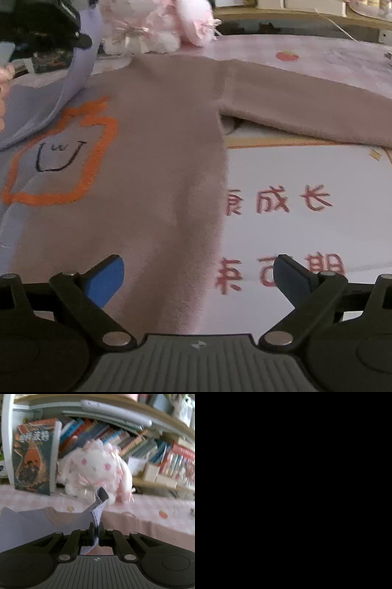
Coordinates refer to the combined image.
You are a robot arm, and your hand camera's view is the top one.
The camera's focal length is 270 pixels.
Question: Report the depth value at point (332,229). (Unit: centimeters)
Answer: 19.4 cm

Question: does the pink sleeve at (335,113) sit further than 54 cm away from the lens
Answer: nope

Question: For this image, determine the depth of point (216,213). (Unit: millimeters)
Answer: 207 mm

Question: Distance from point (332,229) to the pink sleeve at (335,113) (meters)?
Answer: 0.152 m

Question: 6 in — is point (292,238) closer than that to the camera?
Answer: nope

